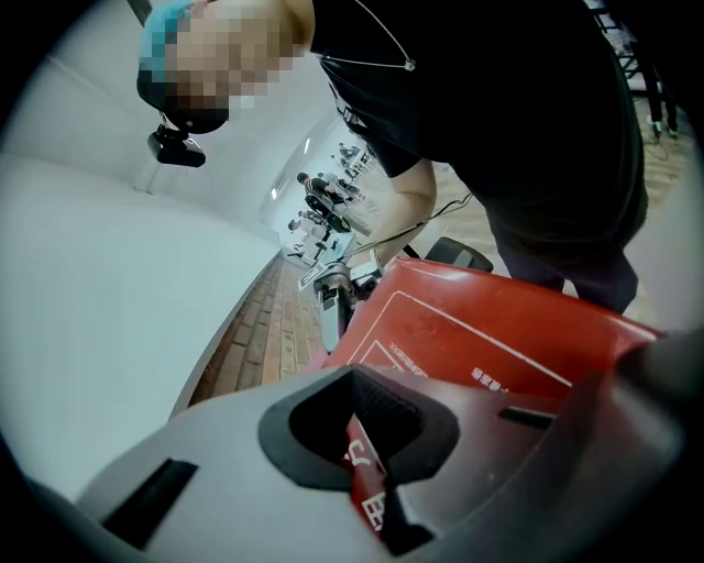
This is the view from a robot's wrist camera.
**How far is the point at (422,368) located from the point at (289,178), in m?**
Approximately 4.165 metres

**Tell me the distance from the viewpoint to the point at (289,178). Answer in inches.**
Approximately 125.7 inches

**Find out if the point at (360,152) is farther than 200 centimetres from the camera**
Yes

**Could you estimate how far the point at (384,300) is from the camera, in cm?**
Approximately 14.5 centimetres

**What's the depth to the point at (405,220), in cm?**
Approximately 32.6 centimetres

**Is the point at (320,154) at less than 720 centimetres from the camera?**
Yes

